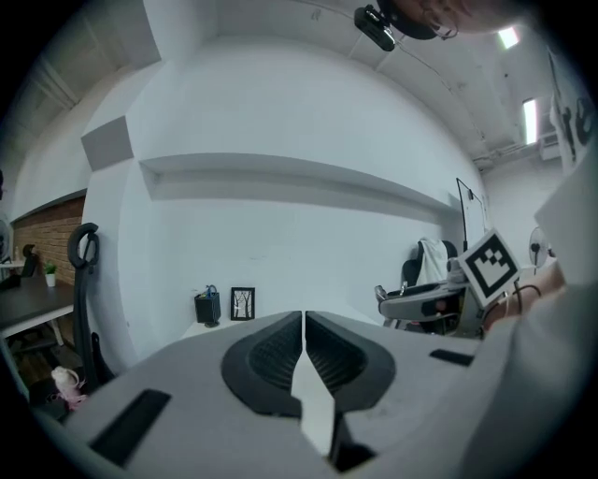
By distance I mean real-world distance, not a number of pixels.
Input: Find the distance between pixel (303, 129) and pixel (337, 250). Reply in plain English.
Output: Measured in 3D, the distance from pixel (303, 129) to pixel (337, 250) is 65 centimeters.
Input: Determine whether pixel (337, 250) is located at a distance greater than 40 centimeters from the camera.
Output: yes
Input: i need the depth for pixel (187, 271)
Reply in plain English.
Output: The camera depth at pixel (187, 271) is 57 centimeters.
Input: Tell me by how much pixel (232, 322) is farther from the camera than pixel (246, 339). Reply in plain English.
Output: Behind pixel (246, 339), at a greater camera distance, sits pixel (232, 322), by 49 centimeters.
Input: please estimate depth for pixel (284, 152)
Reply in plain English.
Output: Seen from the camera, pixel (284, 152) lies at a depth of 56 centimeters.
Input: From where this photo was taken, how far away is pixel (303, 129)? Reply in plain English.
Output: Pixel (303, 129) lies at roughly 57 centimeters from the camera.
